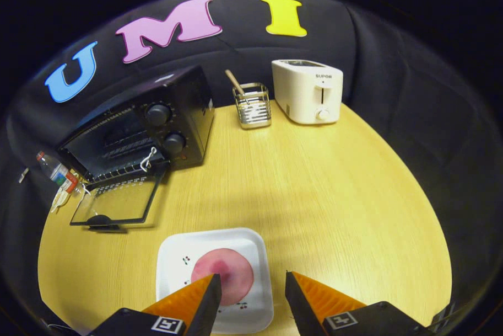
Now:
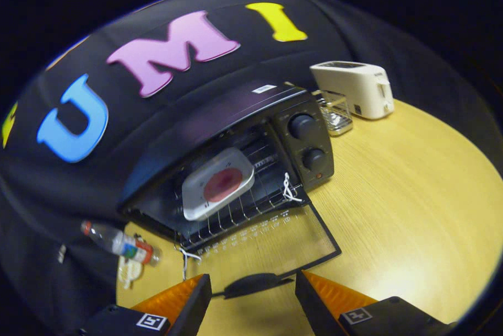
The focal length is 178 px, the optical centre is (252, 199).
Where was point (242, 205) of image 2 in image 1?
[127, 163]
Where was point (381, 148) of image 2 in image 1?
[283, 150]
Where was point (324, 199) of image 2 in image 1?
[185, 179]
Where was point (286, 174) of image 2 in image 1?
[152, 149]
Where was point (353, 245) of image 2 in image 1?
[173, 222]
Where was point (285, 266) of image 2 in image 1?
[128, 217]
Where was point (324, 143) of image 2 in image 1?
[182, 129]
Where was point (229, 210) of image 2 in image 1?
[120, 165]
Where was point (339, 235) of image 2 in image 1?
[169, 209]
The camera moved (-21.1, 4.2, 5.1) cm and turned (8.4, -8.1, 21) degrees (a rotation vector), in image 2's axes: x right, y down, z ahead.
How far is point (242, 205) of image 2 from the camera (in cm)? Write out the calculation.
Same point in image 1: (127, 163)
Lens distortion: too large to triangulate
Depth ≈ 29.3 cm
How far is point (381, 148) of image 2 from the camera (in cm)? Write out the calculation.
Same point in image 1: (283, 150)
Lens distortion: too large to triangulate
Depth ≈ 30.0 cm
